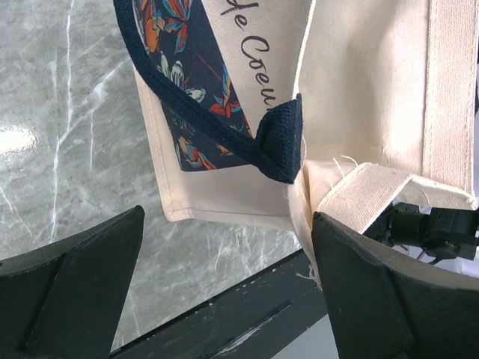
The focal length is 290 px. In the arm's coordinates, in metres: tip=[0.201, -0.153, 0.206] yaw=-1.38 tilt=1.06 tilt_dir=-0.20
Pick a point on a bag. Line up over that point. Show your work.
Bag: pixel (290, 110)
Spot straight below the gripper: (131, 206)
Offset right in the picture: about 0.008 m
Offset up in the picture: about 0.046 m
Picture right, in the arm's axes = (cos(yaw), sin(yaw)) = (cos(-1.38), sin(-1.38)) = (0.190, -0.982)
Picture up, in the arm's axes = (-sin(yaw), cos(yaw)) = (0.982, 0.190)
Move = offset right * picture right + offset up * picture up = 0.008 * (0.190, -0.982) + 0.046 * (0.982, 0.190) = (0.047, 0.001) m
New position = tip + move = (0.201, -0.153) + (0.047, 0.001) = (0.248, -0.152) m
Length of the move = sqrt(0.047^2 + 0.001^2) = 0.047 m
Lined up to begin with (within 0.02 m)? 0.047 >= 0.02, so no
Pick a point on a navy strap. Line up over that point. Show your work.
Navy strap: pixel (275, 149)
Spot straight below the gripper: (131, 206)
Offset right in the picture: about 0.008 m
Offset up in the picture: about 0.030 m
Picture right, in the arm's axes = (cos(yaw), sin(yaw)) = (cos(-1.38), sin(-1.38)) = (0.190, -0.982)
Picture up, in the arm's axes = (-sin(yaw), cos(yaw)) = (0.982, 0.190)
Move = offset right * picture right + offset up * picture up = 0.008 * (0.190, -0.982) + 0.030 * (0.982, 0.190) = (0.031, -0.002) m
New position = tip + move = (0.201, -0.153) + (0.031, -0.002) = (0.232, -0.155) m
Length of the move = sqrt(0.031^2 + (-0.002)^2) = 0.031 m
Lined up to begin with (within 0.02 m)? 0.031 >= 0.02, so no
